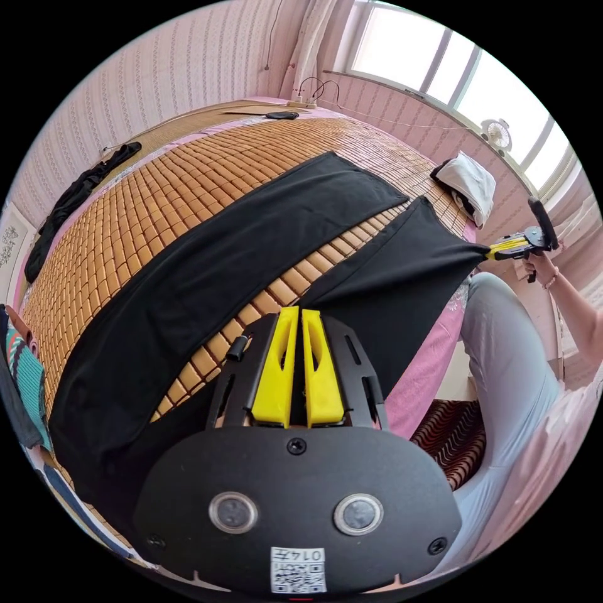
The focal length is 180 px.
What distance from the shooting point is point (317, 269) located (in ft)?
0.852

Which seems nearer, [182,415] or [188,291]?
[182,415]

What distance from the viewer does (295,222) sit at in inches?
11.36

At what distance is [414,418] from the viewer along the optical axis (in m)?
0.212

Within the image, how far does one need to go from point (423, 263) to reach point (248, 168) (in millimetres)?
461

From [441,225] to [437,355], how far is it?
37.5 cm

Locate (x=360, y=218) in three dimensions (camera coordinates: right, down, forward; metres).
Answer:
(0.112, -0.177, 0.315)

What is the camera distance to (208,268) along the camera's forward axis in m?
0.233

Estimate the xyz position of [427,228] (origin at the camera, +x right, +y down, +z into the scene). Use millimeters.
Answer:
(309, -200, 355)

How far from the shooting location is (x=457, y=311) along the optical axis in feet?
0.944

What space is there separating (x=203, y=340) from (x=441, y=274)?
444 millimetres

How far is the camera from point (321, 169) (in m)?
0.373

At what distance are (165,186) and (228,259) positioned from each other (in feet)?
1.118

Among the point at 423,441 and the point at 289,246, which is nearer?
the point at 289,246

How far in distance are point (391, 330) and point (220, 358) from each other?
23.6 cm

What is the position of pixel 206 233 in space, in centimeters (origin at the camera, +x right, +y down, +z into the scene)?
(-16.0, -12.2, 25.0)

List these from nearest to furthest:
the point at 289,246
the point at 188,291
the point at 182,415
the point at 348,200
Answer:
the point at 182,415, the point at 188,291, the point at 289,246, the point at 348,200

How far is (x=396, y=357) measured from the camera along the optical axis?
23.0 centimetres

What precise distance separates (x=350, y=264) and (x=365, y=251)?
46 millimetres

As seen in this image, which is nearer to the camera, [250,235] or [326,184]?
[250,235]

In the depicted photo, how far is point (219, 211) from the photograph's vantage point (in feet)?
0.943

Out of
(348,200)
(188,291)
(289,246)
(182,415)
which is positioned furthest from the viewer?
(348,200)

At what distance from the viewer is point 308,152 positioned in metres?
0.416
